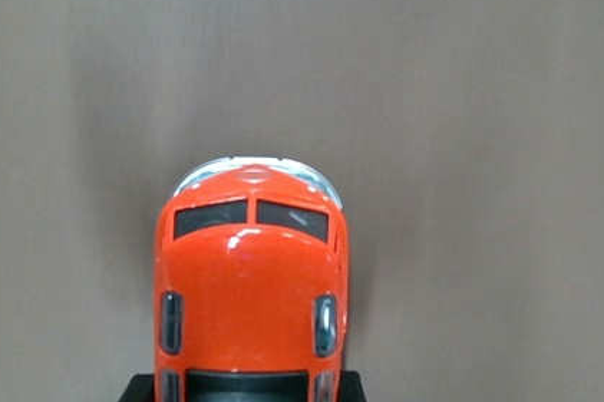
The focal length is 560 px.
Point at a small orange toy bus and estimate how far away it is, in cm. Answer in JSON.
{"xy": [253, 227], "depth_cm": 11.9}
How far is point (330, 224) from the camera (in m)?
0.127
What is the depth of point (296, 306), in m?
0.121
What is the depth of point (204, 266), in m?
0.118
